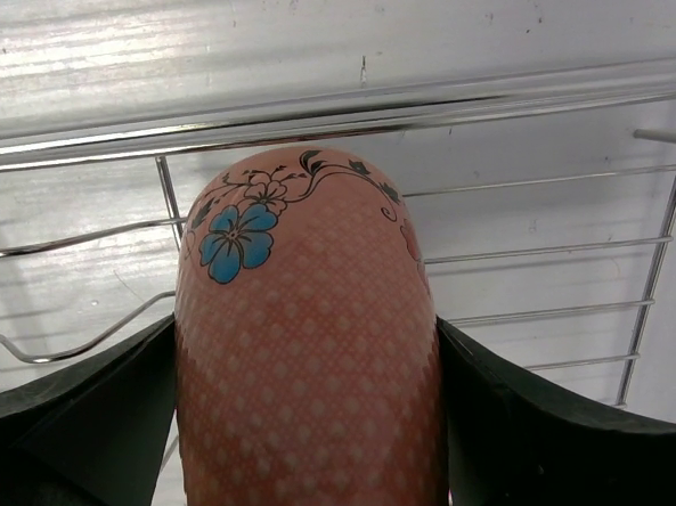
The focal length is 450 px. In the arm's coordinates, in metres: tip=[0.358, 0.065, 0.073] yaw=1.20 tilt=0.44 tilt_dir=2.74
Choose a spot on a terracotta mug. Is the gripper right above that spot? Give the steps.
Terracotta mug: pixel (309, 410)
Where the gripper would land: (308, 254)
Offset right in the image ≈ 0.003 m
Offset up in the image ≈ 0.019 m (measured in the arm's xy plane; from this camera angle, the point appears below the landing spot)
Image right, in the arm's axes = (cos(yaw), sin(yaw)) = (cos(1.20), sin(1.20)) = (0.362, 0.932)
Image up, in the arm's axes = (-sin(yaw), cos(yaw)) = (-0.932, 0.362)
Move = offset right · image right + offset up · image up = 0.003 · (0.362, 0.932) + 0.019 · (-0.932, 0.362) = (-0.017, 0.010) m
Target = tip + move = (0.358, 0.065) + (-0.017, 0.010) = (0.341, 0.075) m
Length of the move = √((-0.017)² + 0.010²) = 0.01972 m
Lined up (within 0.02 m)? 0.01972 < 0.02, so yes
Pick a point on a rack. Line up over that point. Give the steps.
Rack: pixel (487, 99)
Where the gripper would land: (308, 254)
Offset right in the image ≈ 0.073 m
Offset up in the image ≈ 0.066 m
Image right, in the arm's axes = (cos(yaw), sin(yaw)) = (cos(1.20), sin(1.20)) = (0.362, 0.932)
Image up, in the arm's axes = (-sin(yaw), cos(yaw)) = (-0.932, 0.362)
Move = offset right · image right + offset up · image up = 0.073 · (0.362, 0.932) + 0.066 · (-0.932, 0.362) = (-0.035, 0.092) m
Target = tip + move = (0.358, 0.065) + (-0.035, 0.092) = (0.323, 0.157) m
Length of the move = √((-0.035)² + 0.092²) = 0.098 m
Lined up before moving (within 0.02 m)? 0.098 ≥ 0.02, so no
